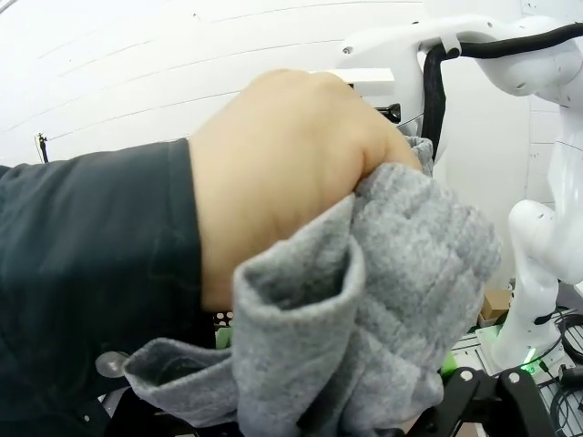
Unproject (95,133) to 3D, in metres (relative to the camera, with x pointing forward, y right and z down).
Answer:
(1.595, -1.106, -0.506)

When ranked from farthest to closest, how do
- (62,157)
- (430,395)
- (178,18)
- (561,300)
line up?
(62,157) → (178,18) → (561,300) → (430,395)

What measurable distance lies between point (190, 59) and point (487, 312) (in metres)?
1.932

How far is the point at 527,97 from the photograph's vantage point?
1.358 m

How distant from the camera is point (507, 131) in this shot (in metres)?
1.440

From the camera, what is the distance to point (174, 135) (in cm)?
158.1

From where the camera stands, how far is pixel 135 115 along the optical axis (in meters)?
1.551

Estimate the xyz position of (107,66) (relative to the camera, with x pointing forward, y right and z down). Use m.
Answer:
(1.456, -0.991, -0.851)

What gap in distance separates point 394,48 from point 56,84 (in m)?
2.030

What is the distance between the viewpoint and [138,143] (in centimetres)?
160.3

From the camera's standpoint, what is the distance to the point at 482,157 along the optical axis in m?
1.504

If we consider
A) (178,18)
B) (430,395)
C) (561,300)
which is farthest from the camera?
(178,18)

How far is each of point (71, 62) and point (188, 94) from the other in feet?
2.657

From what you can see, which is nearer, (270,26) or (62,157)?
(270,26)

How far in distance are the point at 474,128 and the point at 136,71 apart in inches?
69.80

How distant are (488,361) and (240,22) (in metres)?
1.663

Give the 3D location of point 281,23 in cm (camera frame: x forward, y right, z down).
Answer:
(137.2, -4.4, -95.1)

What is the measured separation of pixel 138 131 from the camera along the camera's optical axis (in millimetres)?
1583

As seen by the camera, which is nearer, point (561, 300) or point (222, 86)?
point (561, 300)

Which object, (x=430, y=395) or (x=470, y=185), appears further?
(x=470, y=185)

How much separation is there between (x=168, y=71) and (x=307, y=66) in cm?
69.5

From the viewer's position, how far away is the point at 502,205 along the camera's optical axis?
62.48 inches

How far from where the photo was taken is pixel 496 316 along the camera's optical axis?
4.420 ft
